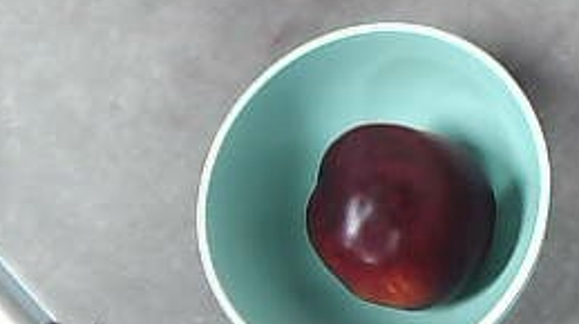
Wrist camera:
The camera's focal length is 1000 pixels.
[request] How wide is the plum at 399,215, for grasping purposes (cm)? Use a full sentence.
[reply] The real-world width of the plum at 399,215 is close to 6.1 centimetres.
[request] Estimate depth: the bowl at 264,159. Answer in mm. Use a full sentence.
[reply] The camera is separated from the bowl at 264,159 by 358 millimetres.
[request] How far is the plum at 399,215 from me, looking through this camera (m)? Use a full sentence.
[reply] In this image, the depth of the plum at 399,215 is roughly 0.315 metres.
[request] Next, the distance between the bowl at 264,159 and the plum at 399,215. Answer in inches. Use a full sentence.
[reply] Measured in 3D, the distance from the bowl at 264,159 to the plum at 399,215 is 2.6 inches.
